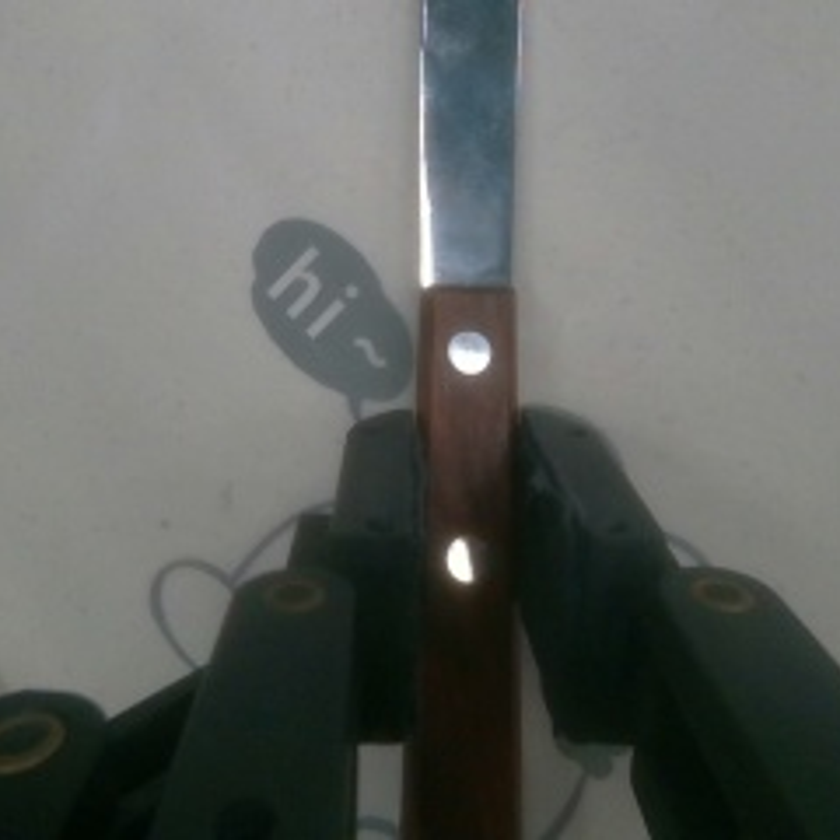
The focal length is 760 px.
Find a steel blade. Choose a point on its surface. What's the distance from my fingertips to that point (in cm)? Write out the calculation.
Where the fingertips would meet: at (457, 464), depth ≈ 11.2 cm
Steel blade: at (470, 124), depth ≈ 9.2 cm
Ahead = object depth - fingertip depth = 9.2 - 11.2 = -2.0 cm
Right of the fingertips ≈ 0.0 cm
Down from the fingertips ≈ -4.2 cm
Straight-line distance = sqrt(ahead^2 + right^2 + down^2) = sqrt((-2.0)^2 + 0.0^2 + (-4.2)^2) = 4.7 cm
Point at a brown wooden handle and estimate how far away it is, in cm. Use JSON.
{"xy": [467, 526], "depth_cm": 8.9}
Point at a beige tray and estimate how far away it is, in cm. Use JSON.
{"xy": [796, 264], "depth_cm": 11.1}
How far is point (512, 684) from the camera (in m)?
0.087
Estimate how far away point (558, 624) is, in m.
0.075
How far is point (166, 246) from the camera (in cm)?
12.3
